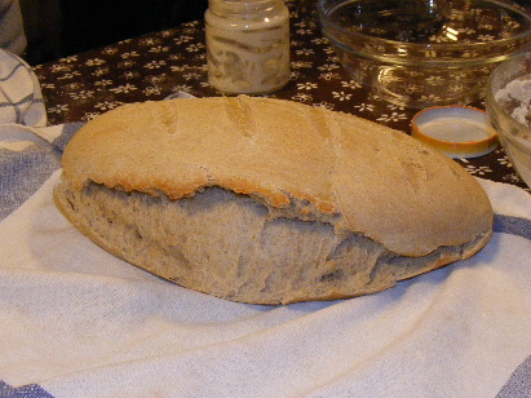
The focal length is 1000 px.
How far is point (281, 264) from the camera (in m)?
0.755
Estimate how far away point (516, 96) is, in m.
0.927
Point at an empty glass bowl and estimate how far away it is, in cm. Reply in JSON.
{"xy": [426, 34], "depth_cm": 104.9}
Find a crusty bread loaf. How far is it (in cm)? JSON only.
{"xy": [268, 198], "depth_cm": 73.6}
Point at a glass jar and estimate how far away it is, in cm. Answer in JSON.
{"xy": [247, 38], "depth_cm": 95.2}
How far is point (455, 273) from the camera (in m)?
0.771
